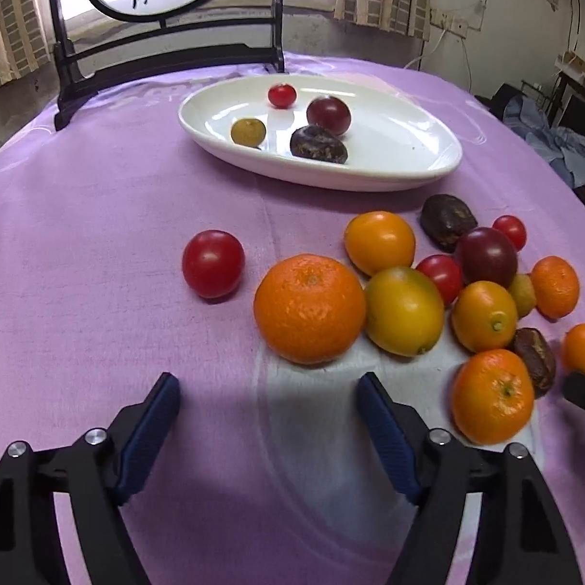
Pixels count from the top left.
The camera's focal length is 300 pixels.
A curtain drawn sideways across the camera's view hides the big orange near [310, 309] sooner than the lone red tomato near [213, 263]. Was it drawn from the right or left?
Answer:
right
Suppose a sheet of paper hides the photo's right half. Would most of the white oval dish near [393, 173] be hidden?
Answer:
yes
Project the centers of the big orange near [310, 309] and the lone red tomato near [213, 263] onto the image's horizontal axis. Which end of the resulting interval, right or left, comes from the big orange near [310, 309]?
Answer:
right
